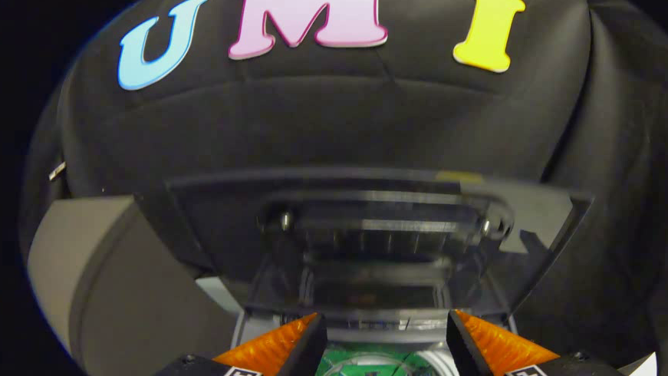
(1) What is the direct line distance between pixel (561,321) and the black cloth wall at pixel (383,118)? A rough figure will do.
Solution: 39 inches
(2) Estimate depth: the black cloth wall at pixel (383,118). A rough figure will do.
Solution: 23 inches
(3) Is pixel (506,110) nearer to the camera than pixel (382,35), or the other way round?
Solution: pixel (382,35)
